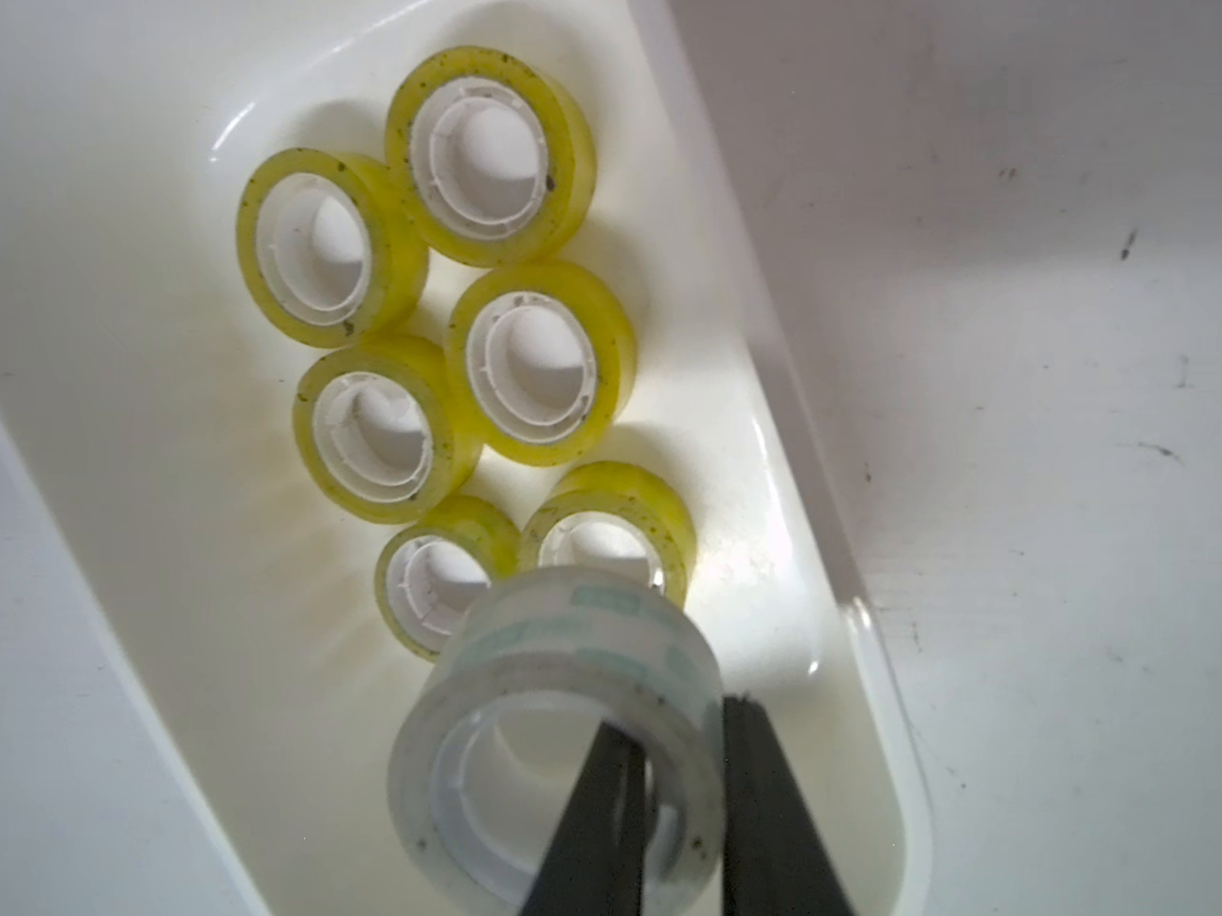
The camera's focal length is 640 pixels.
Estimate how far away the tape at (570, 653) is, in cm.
8.4
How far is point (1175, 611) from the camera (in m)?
0.169
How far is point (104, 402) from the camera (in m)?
0.151
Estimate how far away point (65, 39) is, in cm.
13.8
